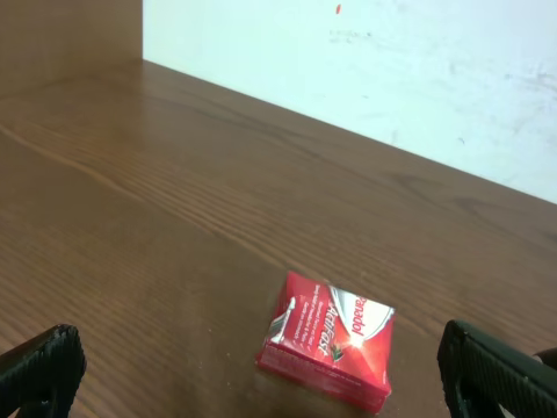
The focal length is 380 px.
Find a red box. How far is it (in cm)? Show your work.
Location: (327, 341)
Edges: (273, 319), (386, 361)
Apparent size = sqrt((386 - 273)^2 + (361 - 319)^2) = 121 px
Actual size: about 7.8 cm
Depth = focal length * actual size / apparent size = 380 * 7.8 / 121 = 24.5 cm
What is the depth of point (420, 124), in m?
0.549
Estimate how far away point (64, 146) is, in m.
0.444
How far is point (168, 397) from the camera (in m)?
0.237
